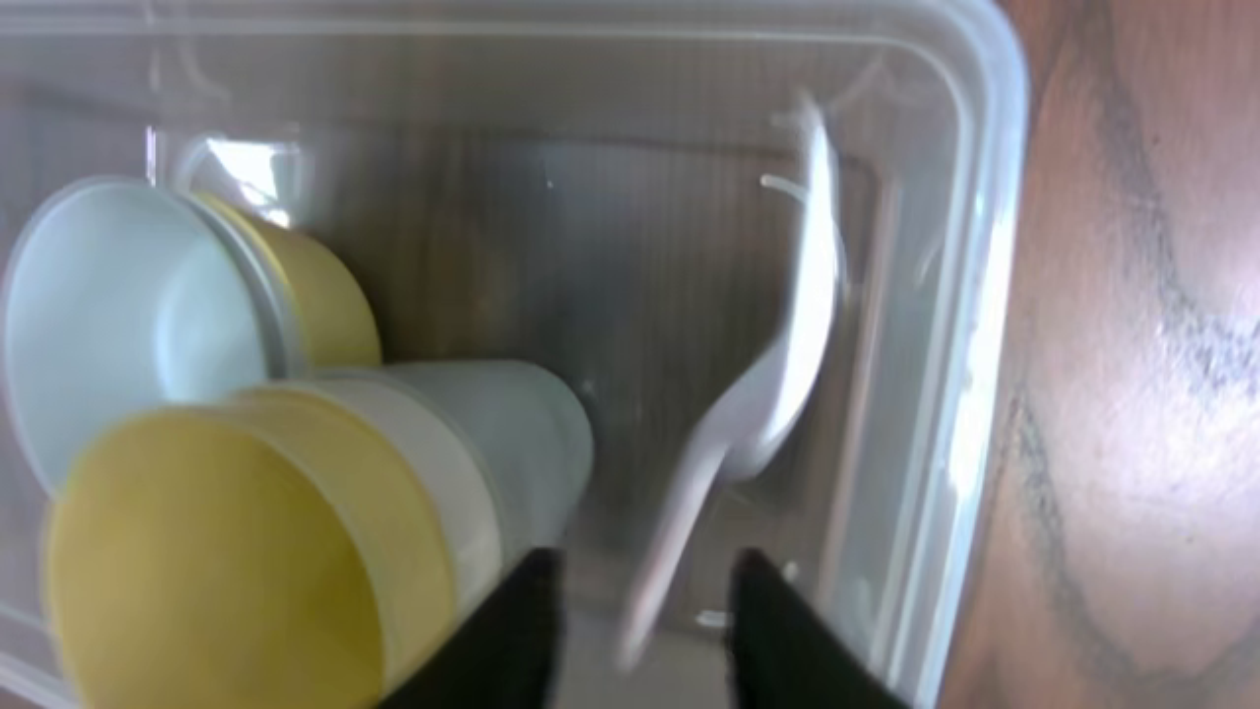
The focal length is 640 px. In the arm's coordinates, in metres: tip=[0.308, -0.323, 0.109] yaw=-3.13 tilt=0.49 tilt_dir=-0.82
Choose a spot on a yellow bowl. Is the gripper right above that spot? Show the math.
Yellow bowl: pixel (207, 587)
Going straight down, the gripper lands at: (752, 428)
Gap right in the image ≈ -0.073 m
Gap up in the image ≈ -0.008 m
Image right, in the arm's axes = (cos(yaw), sin(yaw)) = (cos(-3.13), sin(-3.13)) = (-1.000, -0.012)
Image up, in the arm's axes = (-sin(yaw), cos(yaw)) = (0.012, -1.000)
Move = gap right · image right + gap up · image up = -0.073 · (-1.000, -0.012) + (-0.008) · (0.012, -1.000) = (0.073, 0.009) m
New position = tip + move = (0.308, -0.323) + (0.073, 0.009) = (0.381, -0.314) m
Distance to move = √(0.073² + 0.009²) = 0.074 m
Lined up (within 0.02 m)? 0.074 ≥ 0.02, so no
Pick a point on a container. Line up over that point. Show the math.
Container: pixel (526, 146)
Going straight down, the gripper lands at: (752, 428)
Gap right in the image ≈ -0.078 m
Gap up in the image ≈ 0.092 m
Image right, in the arm's axes = (cos(yaw), sin(yaw)) = (cos(-3.13), sin(-3.13)) = (-1.000, -0.012)
Image up, in the arm's axes = (-sin(yaw), cos(yaw)) = (0.012, -1.000)
Move = gap right · image right + gap up · image up = -0.078 · (-1.000, -0.012) + 0.092 · (0.012, -1.000) = (0.079, -0.091) m
New position = tip + move = (0.308, -0.323) + (0.079, -0.091) = (0.387, -0.414) m
Distance to move = √(0.079² + (-0.091)²) = 0.121 m
Lined up to begin with (within 0.02 m)? 0.121 ≥ 0.02, so no
